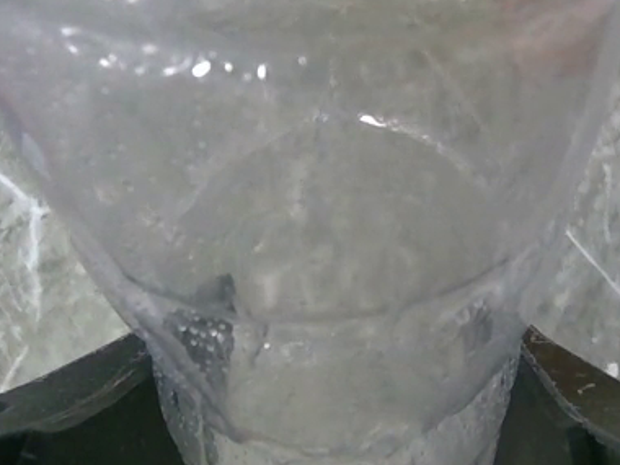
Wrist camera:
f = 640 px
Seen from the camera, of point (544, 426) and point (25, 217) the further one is point (25, 217).
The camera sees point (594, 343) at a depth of 27cm.
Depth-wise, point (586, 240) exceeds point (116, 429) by 21cm.
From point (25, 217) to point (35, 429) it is 36cm.
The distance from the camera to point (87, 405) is 8cm.
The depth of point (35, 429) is 7cm.
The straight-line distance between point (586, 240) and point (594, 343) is 5cm.
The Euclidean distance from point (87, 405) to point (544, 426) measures 6cm.
